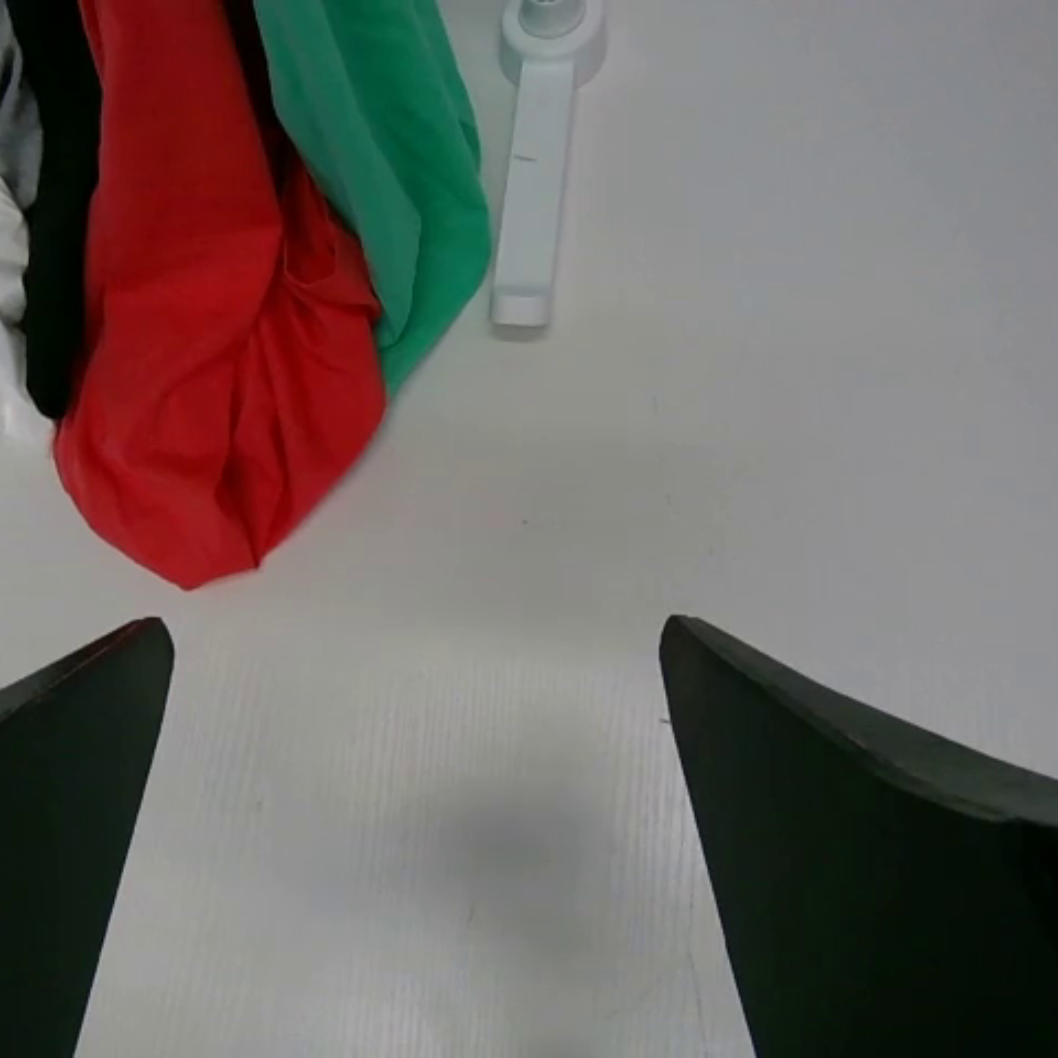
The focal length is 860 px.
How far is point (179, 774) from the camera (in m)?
0.406
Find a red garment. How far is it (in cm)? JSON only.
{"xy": [232, 397], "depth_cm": 41.9}
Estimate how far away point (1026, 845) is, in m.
0.061
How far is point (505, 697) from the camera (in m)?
0.396
